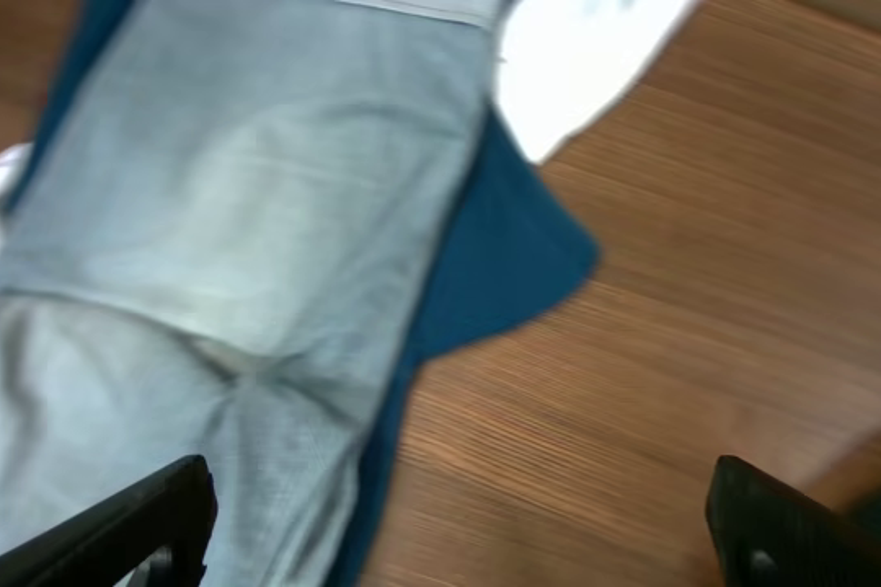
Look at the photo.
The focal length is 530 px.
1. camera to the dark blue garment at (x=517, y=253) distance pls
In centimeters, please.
31.7
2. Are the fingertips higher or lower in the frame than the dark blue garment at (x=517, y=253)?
lower
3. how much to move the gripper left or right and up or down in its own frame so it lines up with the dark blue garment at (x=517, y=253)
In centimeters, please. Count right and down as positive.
[3.1, 4.5]
